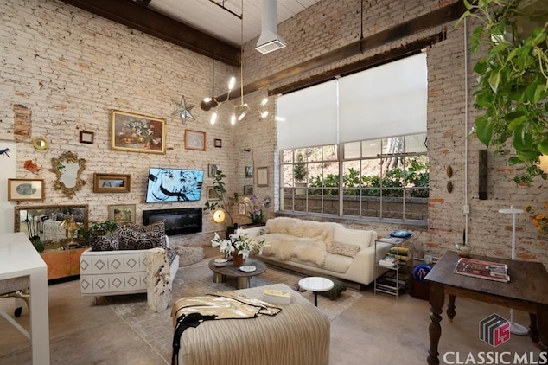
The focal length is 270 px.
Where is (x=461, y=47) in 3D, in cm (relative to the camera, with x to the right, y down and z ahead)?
(285, -205, 408)

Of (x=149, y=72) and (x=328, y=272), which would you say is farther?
(x=149, y=72)

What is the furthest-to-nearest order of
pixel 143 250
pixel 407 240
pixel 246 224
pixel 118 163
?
pixel 246 224, pixel 118 163, pixel 407 240, pixel 143 250

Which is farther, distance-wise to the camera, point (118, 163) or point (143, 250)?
point (118, 163)

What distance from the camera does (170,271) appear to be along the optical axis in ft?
12.4

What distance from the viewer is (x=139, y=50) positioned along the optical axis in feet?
19.6

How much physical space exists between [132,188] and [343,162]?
4.61m

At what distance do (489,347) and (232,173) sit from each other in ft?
21.0

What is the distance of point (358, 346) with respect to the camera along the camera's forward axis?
106 inches

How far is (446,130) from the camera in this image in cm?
423

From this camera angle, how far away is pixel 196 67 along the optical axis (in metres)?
6.99

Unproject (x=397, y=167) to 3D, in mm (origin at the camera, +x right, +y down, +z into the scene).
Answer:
(2256, -276, 4931)

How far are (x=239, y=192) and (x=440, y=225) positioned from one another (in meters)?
5.02

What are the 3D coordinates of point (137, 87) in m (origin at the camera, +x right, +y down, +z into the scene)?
(-3.01, -2.08, 5.93)

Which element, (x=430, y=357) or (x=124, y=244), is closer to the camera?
(x=430, y=357)

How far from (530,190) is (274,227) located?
420 cm

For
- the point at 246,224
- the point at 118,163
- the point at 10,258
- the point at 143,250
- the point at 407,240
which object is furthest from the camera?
the point at 246,224

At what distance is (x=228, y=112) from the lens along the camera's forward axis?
7.75 metres

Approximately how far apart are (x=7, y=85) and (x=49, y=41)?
1.09 meters

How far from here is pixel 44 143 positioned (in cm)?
480

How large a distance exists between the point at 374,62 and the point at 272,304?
457 centimetres

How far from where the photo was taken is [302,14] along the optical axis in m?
6.17

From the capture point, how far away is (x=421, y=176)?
467 centimetres
